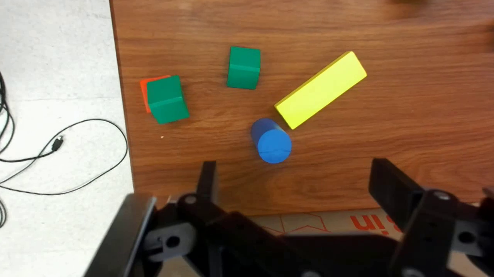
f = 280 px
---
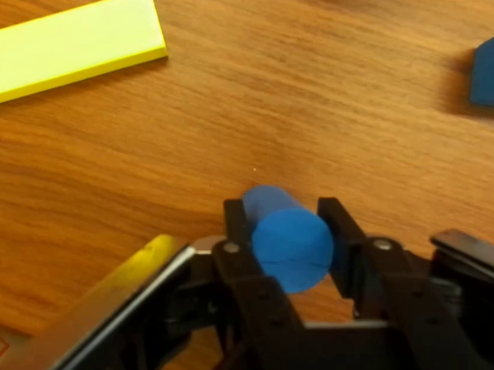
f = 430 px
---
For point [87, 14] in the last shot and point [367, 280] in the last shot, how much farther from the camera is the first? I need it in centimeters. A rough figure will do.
~8 centimetres
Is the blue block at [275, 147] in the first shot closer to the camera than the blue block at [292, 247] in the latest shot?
Nope
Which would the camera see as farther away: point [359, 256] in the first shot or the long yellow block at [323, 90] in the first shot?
The long yellow block at [323, 90] in the first shot
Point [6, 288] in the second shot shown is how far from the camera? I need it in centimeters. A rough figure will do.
~22 centimetres
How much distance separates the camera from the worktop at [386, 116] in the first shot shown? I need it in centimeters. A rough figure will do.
~31 centimetres
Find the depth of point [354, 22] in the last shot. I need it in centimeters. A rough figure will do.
~23 centimetres
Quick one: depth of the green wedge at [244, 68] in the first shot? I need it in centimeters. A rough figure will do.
~27 centimetres
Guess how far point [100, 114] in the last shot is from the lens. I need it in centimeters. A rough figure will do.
~22 centimetres
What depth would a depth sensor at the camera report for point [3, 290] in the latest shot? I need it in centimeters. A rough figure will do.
~22 centimetres
